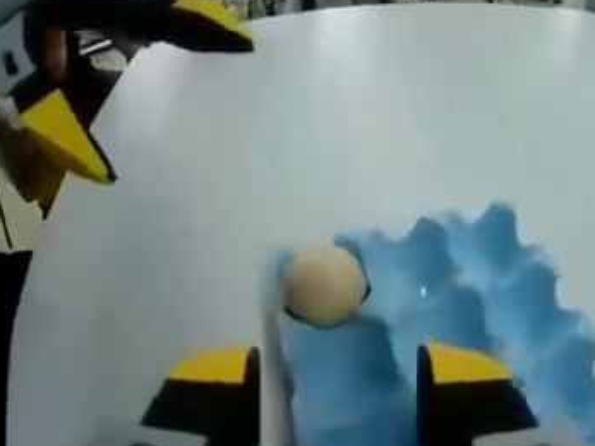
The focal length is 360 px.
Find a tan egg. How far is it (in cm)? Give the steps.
Position in the image: (323, 283)
Endpoints: (279, 299), (363, 273)
Size in pixels = √((363 - 279)² + (299 - 273)²) = 88 px
Physical size ≈ 4.1 cm
Depth = focal length × physical size / size in pixels = 360 × 4.1 / 88 = 16.8 cm
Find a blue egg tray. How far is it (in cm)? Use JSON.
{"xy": [472, 306], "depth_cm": 15.7}
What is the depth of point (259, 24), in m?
0.57
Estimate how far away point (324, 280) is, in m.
0.15
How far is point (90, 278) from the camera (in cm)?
21.2
